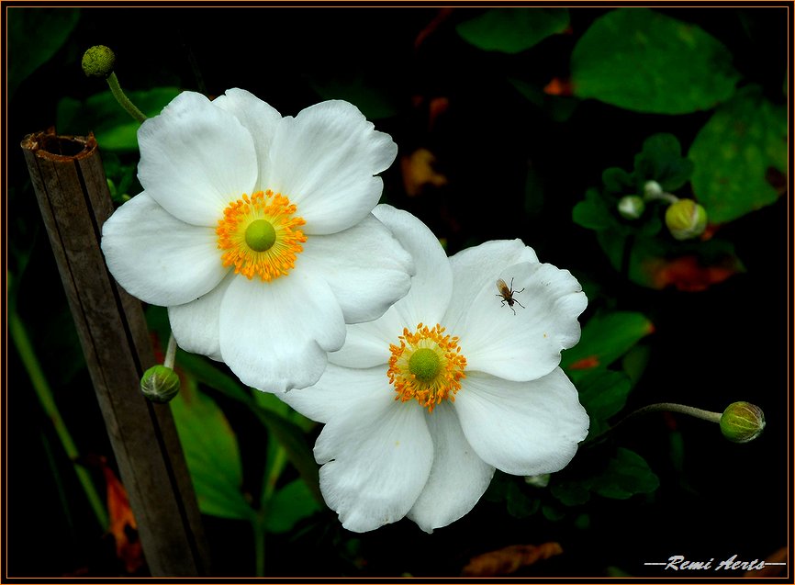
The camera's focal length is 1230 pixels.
The white anemone flower at pixel x=448, y=387 has a width of 3.0 inches.
The true width of the yellow pollen ring at pixel x=261, y=235 is 0.8 inches.
The distance from the flower stem at pixel x=52, y=410 to the white anemone flower at pixel x=448, y=387 is 5.9 inches.
Looking through the camera, the white anemone flower at pixel x=448, y=387 is about 11.4 inches away.
A grasp on the wooden stake at pixel x=117, y=354 requires a jaw opening of about 0.6 inches.
Measured from the camera, the closer of the yellow pollen ring at pixel x=261, y=235 and the flower stem at pixel x=52, y=410 is the yellow pollen ring.
